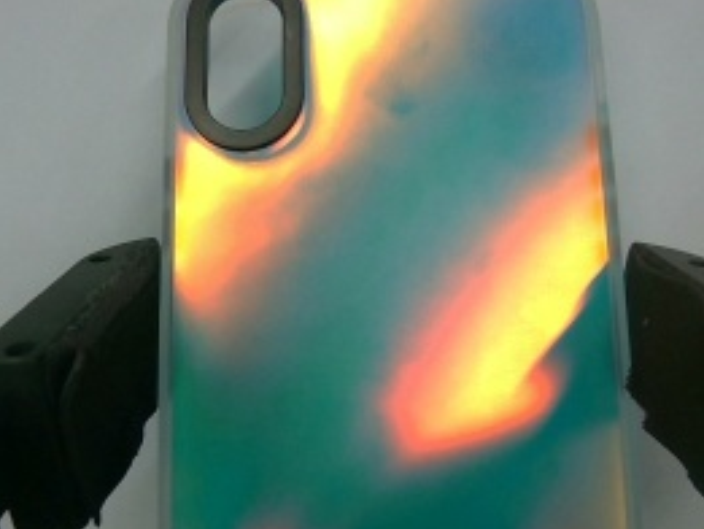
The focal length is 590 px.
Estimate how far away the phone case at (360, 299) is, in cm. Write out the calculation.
True size ≈ 6.8 cm
Edges: (163, 299), (616, 299)
Apparent size = 616 - 163 = 453 px
Distance = focal length * true size / apparent size = 590 * 6.8 / 453 = 8.9 cm
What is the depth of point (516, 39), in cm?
9.4
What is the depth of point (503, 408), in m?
0.086
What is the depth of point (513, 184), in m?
0.091
